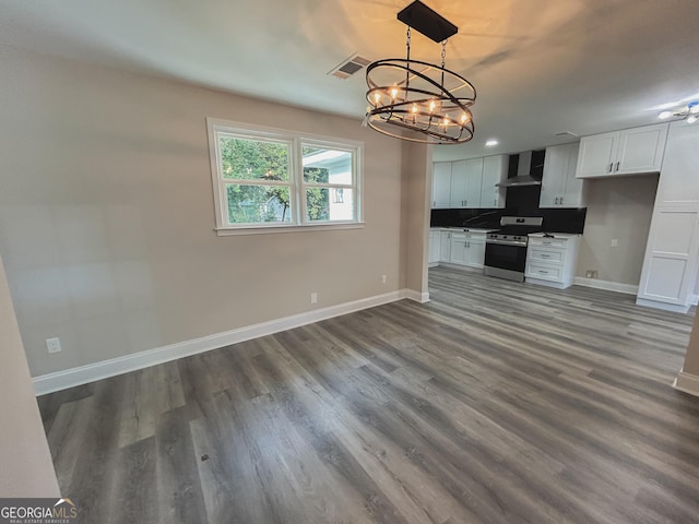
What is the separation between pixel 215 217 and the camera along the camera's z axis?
2.81 metres

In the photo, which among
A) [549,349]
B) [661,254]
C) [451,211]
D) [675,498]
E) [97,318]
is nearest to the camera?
[675,498]

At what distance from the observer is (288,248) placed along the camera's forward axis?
10.8ft

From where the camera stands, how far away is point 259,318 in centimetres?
321

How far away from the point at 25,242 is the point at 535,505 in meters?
3.71

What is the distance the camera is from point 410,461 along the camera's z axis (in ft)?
5.32

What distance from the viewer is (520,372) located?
8.04 ft

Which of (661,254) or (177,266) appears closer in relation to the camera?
(177,266)

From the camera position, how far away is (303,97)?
2.87 m

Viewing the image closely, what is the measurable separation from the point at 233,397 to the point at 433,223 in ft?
21.9

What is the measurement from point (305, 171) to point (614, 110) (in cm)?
368

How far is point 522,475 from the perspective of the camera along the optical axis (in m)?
1.52

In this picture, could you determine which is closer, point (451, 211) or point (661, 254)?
point (661, 254)

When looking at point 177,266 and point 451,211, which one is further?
point 451,211

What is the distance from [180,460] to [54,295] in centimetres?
174

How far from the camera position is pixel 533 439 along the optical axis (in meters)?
1.76

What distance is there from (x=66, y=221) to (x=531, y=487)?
364 centimetres

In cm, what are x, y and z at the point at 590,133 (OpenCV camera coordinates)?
(369, -196, 423)

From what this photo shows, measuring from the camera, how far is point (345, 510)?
4.46ft

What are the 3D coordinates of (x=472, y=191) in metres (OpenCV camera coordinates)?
(2.83, -1.62, 6.35)

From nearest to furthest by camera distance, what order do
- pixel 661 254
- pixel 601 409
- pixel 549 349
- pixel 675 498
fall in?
pixel 675 498
pixel 601 409
pixel 549 349
pixel 661 254

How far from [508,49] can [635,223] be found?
437cm

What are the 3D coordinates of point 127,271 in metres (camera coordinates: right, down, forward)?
(-1.98, 0.08, 2.46)
